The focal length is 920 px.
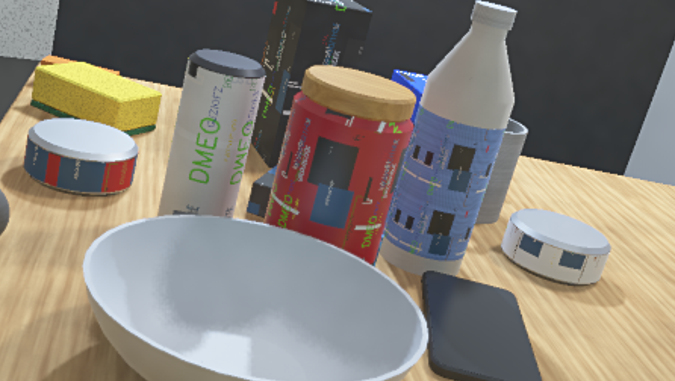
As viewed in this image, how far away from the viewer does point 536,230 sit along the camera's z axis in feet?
2.505

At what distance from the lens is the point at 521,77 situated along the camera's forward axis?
1.328m

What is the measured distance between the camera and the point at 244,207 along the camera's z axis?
0.745 meters

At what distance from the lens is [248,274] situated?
57.2 cm

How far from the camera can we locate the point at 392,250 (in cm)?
71.1

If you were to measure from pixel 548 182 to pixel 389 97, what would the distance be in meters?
0.518

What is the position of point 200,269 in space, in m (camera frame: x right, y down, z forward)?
(-0.084, 0.049, 0.561)

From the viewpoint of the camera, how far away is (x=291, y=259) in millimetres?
576

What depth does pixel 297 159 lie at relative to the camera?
590 millimetres

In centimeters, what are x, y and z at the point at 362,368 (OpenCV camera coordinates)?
(1.4, 9.9, 51.5)

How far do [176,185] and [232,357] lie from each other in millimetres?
157

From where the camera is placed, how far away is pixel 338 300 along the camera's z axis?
561 millimetres

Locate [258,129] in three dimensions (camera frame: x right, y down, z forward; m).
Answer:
(-0.077, -0.059, 0.895)

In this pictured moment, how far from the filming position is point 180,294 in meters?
0.546
